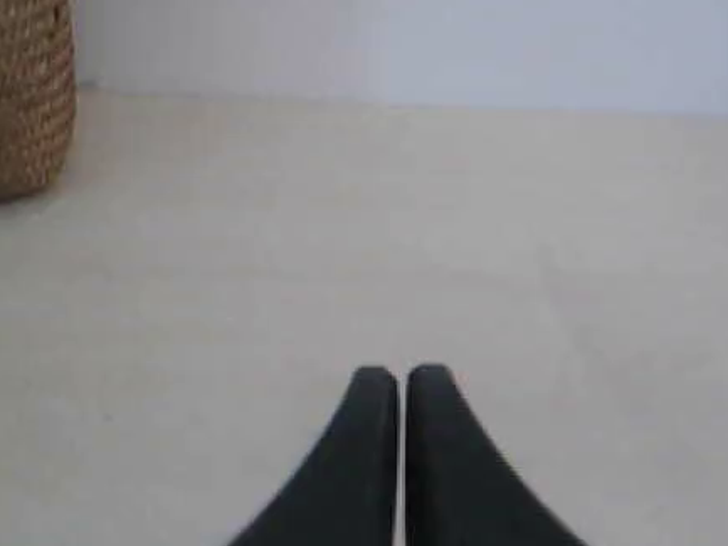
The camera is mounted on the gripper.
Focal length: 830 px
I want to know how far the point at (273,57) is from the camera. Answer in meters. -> roughly 0.650 meters
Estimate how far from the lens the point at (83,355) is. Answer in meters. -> roughly 0.404 meters
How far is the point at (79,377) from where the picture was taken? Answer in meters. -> roughly 0.392 meters
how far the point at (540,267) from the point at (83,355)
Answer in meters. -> roughly 0.249 meters
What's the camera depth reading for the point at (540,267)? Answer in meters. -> roughly 0.479 meters
